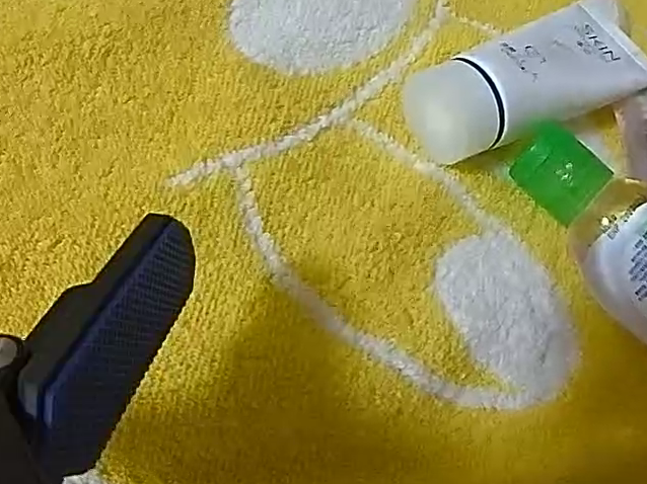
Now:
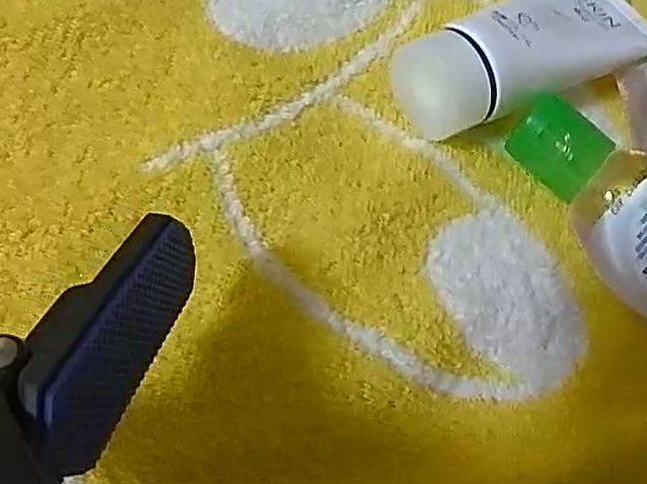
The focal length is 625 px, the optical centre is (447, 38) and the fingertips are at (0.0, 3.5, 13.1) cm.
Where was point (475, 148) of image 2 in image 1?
[481, 173]
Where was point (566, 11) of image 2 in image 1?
[569, 44]
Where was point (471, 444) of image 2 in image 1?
[471, 450]
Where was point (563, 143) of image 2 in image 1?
[564, 171]
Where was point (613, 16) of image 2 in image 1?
[613, 50]
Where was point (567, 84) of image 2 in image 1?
[569, 114]
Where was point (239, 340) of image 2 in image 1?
[259, 350]
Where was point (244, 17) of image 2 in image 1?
[264, 40]
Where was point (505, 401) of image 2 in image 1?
[504, 410]
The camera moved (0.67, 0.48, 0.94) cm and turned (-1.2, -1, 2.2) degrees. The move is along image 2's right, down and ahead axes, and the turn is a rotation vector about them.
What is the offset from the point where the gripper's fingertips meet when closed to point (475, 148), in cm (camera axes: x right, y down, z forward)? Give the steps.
In image 1: (481, 173)
Lens distortion: small
With the camera's turn undone = (481, 173) rotated by (1.2, 1, -2.2) degrees = (497, 158)
Shift in x = 497 - 475 = 22 px
Pixels from centre = 497 - 447 = 50 px
Depth = (focal length * move right - pixels from centre * move ahead) / shift = (625 * 0.67 - 50 * 0.94) / 22 = (418.75 - 47) / 22 = 371.75 / 22 = 16.9 cm
Right of the camera = (x - centre x) * depth / focal length = (475 - 447) * 16.9 / 625 = 0.8 cm
Down from the camera = (y - centre y) * depth / focal length = (148 - 38) * 16.9 / 625 = 3.0 cm
From the fingertips = (right, down, depth) - fingertips = (0.8, 3.0, 16.9) - (0.0, 3.5, 13.1) = (0.8, -0.5, 3.8) cm
Would closing now pinch that exact spot? no
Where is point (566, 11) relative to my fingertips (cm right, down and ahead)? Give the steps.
In image 1: (569, 44)
Lens distortion: small
With the camera's turn undone = (569, 44) rotated by (1.2, 1, -2.2) degrees = (580, 26)
Shift in y = 26 - 11 = 15 px
Pixels from centre = 26 - 38 = -12 px
Depth = (focal length * move down - pixels from centre * move ahead) / shift = (625 * 0.48 - (-12) * 0.94) / 15 = (300 - (-11.28)) / 15 = 311.28 / 15 = 20.8 cm
Right of the camera = (x - centre x) * depth / focal length = (566 - 447) * 20.8 / 625 = 4.0 cm
Down from the camera = (y - centre y) * depth / focal length = (11 - 38) * 20.8 / 625 = -0.9 cm
From the fingertips = (right, down, depth) - fingertips = (4.0, -0.9, 20.8) - (0.0, 3.5, 13.1) = (4.0, -4.4, 7.7) cm
Would closing now pinch that exact spot? no
